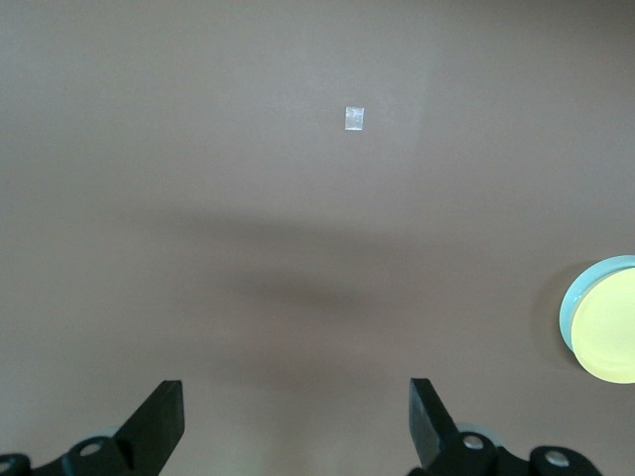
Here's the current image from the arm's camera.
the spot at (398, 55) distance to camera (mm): 505
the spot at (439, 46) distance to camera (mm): 503
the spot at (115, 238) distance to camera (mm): 562
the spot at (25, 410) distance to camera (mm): 629
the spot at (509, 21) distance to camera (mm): 496
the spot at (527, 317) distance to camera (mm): 593
